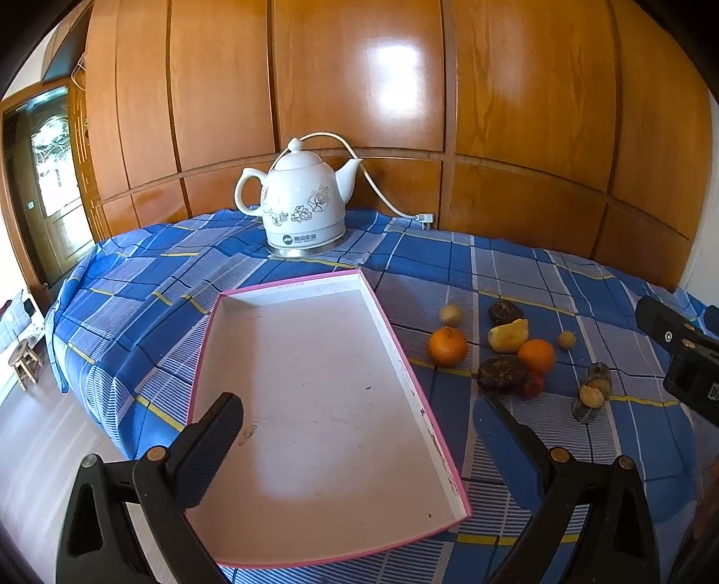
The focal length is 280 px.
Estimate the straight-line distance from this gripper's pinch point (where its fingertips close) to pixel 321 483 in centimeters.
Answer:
10.4

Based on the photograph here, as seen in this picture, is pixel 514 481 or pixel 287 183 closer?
pixel 514 481

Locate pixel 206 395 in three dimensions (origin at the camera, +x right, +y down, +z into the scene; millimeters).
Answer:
(-141, 78, 224)

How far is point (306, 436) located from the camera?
0.206 metres

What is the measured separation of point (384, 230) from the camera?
1.762ft

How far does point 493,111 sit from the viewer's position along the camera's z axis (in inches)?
14.82

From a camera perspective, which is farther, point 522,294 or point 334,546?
point 522,294

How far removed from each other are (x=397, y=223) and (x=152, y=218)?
92.8cm

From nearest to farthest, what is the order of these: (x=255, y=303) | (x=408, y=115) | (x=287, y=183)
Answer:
1. (x=255, y=303)
2. (x=287, y=183)
3. (x=408, y=115)

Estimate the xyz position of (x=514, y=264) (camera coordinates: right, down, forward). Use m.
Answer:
(0.281, -0.087, 0.432)

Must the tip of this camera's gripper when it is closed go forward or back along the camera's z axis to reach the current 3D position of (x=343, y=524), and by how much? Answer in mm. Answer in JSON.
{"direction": "forward", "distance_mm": 18}

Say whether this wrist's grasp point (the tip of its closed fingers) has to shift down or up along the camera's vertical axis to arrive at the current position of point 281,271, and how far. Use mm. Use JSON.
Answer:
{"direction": "up", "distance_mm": 101}

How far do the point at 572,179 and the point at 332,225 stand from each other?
513 millimetres

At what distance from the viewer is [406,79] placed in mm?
390

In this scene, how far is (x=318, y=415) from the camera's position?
0.221 metres

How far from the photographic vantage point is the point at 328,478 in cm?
17.8

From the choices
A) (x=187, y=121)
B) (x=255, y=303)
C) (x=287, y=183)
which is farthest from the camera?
(x=187, y=121)

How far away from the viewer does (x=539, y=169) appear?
414mm

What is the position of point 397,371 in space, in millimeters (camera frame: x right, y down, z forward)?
(37, 55, 252)

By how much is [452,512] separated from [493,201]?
21.87 inches

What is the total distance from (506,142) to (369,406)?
534 mm

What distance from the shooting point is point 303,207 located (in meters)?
0.409

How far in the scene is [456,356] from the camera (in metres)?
0.247

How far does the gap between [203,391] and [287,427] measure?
8.9cm

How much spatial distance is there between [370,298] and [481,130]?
42.2cm

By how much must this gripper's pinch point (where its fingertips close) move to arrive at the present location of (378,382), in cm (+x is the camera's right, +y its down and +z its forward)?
(1.9, 2.9, 11.8)

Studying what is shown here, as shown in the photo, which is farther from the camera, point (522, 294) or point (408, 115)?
point (408, 115)
